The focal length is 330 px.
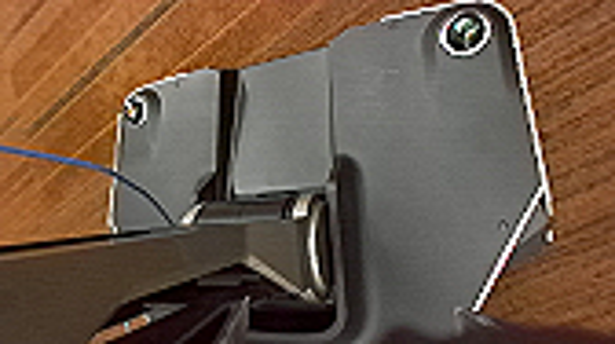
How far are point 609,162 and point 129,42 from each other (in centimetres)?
118.0

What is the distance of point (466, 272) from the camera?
359 mm

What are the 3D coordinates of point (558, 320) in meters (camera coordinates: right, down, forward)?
(0.428, 0.253, 0.561)

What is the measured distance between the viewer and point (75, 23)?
3.550ft

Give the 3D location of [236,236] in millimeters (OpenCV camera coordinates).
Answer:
(-54, 49, 255)

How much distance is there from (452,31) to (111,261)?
42.3 cm

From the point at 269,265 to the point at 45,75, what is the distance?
125.8 cm

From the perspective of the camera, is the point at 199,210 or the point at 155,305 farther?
the point at 199,210

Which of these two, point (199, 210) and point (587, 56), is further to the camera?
point (587, 56)

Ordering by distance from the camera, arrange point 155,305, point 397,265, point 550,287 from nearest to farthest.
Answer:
point 155,305
point 397,265
point 550,287

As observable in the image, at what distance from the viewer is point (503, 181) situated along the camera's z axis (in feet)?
1.20

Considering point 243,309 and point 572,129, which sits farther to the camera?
point 572,129

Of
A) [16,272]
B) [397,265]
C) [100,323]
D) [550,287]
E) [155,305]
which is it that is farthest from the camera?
[550,287]

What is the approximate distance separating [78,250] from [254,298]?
0.621 feet

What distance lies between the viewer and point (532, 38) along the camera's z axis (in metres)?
0.60

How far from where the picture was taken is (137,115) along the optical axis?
23.01 inches

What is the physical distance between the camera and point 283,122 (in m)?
0.51

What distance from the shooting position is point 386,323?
0.37 meters

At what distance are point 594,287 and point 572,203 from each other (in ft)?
0.47

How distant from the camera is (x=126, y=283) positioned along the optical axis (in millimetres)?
168

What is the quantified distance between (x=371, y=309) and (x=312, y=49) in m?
0.58

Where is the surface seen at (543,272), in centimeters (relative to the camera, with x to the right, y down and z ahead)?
(41.4, 17.6, 57.6)

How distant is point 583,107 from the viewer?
1.865 ft
